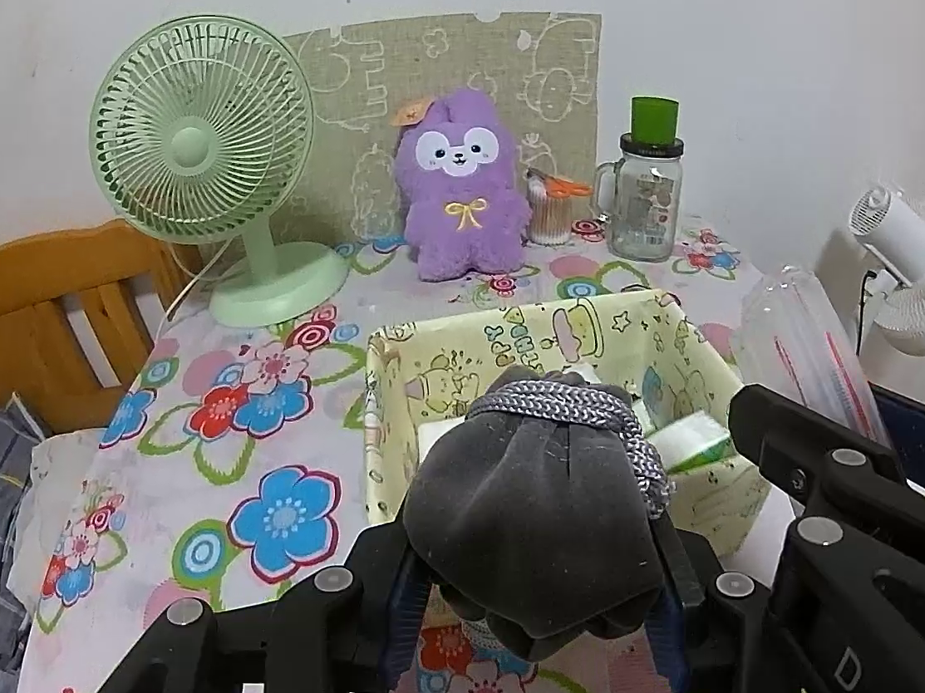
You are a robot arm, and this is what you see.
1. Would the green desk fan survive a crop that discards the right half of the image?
Yes
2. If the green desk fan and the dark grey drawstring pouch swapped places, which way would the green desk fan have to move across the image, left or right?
Right
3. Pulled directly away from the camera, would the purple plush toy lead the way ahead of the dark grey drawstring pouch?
Yes
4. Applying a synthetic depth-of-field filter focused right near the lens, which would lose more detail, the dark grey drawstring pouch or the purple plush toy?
The purple plush toy
